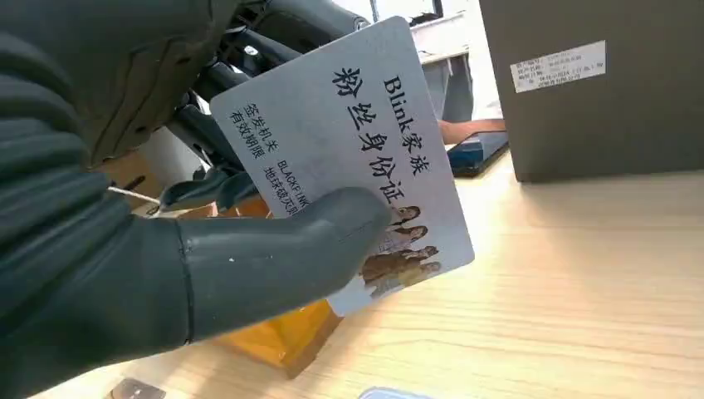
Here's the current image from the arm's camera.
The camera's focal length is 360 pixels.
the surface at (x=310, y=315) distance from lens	0.235 m
